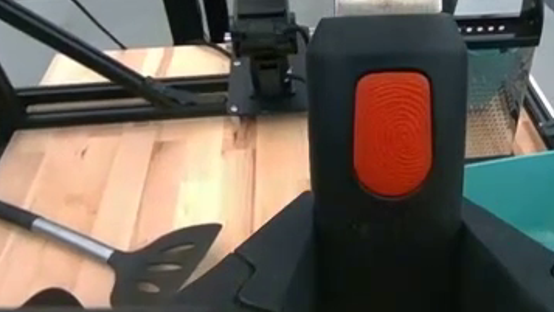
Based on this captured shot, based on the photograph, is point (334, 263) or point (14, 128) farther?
point (14, 128)

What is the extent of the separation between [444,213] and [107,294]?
20.68 inches

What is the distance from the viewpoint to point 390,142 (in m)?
0.08

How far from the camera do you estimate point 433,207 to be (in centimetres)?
8.2

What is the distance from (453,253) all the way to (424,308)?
1.1 centimetres

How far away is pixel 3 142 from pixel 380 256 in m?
0.75

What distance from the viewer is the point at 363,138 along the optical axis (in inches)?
3.15

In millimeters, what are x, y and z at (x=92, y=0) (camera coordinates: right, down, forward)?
(-982, -838, 2803)

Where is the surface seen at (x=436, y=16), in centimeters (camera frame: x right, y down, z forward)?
(2.7, -2.3, 8.0)

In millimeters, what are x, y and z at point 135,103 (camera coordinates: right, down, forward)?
(-199, -77, 750)

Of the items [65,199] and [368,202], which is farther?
[65,199]

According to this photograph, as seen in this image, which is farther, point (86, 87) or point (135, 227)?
point (86, 87)

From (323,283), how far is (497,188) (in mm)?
456

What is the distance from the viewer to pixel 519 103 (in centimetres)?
57.2

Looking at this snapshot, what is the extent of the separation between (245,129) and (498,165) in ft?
1.16

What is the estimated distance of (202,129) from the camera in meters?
0.71

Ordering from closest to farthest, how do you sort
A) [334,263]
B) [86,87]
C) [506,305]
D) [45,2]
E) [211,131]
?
[506,305] < [334,263] < [211,131] < [86,87] < [45,2]

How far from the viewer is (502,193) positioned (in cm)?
49.8

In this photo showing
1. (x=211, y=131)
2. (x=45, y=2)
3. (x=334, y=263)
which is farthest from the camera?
(x=45, y=2)

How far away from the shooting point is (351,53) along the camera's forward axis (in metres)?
0.08

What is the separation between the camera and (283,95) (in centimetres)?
71.5

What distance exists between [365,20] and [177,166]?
605 millimetres

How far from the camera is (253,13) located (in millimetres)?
622
